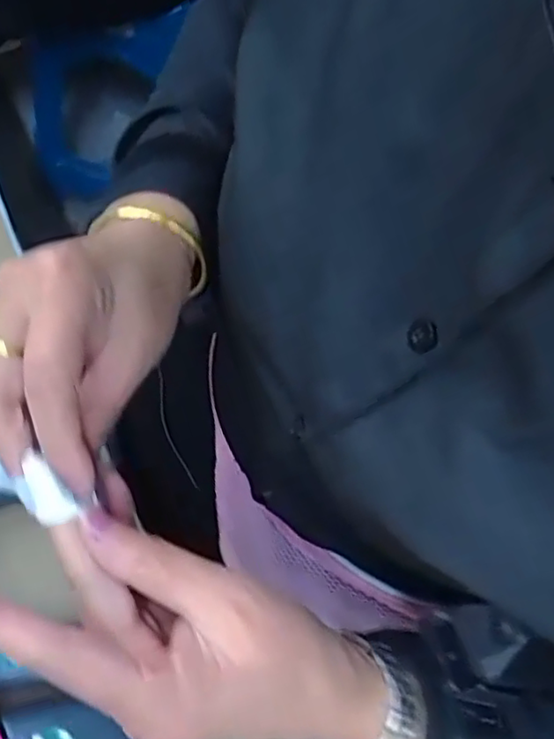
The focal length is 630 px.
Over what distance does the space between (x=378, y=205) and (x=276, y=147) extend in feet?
0.179

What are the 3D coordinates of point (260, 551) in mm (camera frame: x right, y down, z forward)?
(-17, 129, 432)

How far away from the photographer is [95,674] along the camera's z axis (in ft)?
0.627

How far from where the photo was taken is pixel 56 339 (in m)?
0.229

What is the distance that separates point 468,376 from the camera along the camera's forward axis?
0.235 m

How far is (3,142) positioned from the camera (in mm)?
1198

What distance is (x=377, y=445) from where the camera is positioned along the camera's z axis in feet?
0.868

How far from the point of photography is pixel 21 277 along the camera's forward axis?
0.244m

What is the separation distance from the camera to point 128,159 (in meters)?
0.344

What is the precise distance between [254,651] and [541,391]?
12.5 centimetres

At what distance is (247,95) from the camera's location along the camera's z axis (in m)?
0.280

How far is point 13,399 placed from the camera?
0.239m

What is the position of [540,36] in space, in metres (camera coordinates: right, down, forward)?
(0.062, -0.084, 0.202)

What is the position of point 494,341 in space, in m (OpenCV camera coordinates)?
(0.061, -0.005, 0.223)
